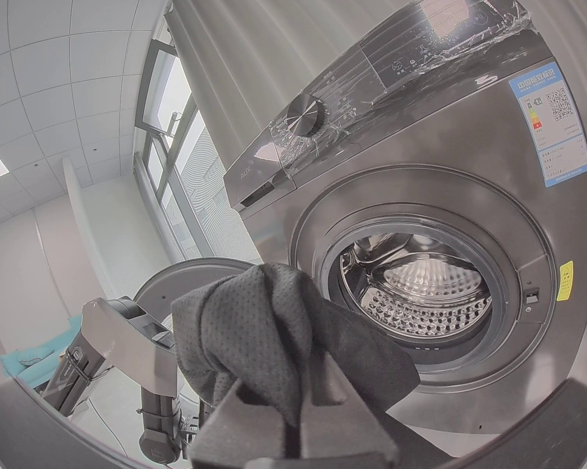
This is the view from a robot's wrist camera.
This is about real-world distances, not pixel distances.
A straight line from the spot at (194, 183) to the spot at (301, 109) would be 2.35 m long.
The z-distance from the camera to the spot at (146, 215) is 3.24 m.
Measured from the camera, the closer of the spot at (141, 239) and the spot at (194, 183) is the spot at (194, 183).
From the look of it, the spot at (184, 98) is 1.62 m from the camera.
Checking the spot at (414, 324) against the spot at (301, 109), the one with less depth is the spot at (301, 109).
